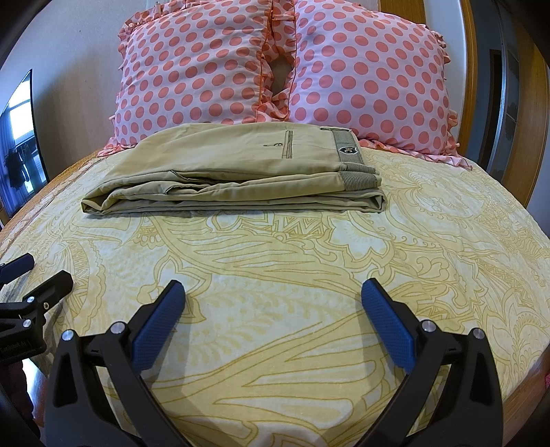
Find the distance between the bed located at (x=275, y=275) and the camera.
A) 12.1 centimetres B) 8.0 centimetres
A
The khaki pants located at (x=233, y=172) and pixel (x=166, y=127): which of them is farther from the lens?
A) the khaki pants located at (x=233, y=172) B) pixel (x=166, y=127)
B
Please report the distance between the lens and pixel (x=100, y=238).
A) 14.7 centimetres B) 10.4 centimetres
A
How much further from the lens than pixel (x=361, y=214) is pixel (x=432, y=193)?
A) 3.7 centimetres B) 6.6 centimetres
A
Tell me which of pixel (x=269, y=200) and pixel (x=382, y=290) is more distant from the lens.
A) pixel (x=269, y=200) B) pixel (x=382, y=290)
A
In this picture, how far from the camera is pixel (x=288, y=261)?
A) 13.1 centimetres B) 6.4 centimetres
A
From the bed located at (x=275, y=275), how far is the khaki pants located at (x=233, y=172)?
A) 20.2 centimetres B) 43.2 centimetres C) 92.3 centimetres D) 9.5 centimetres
D
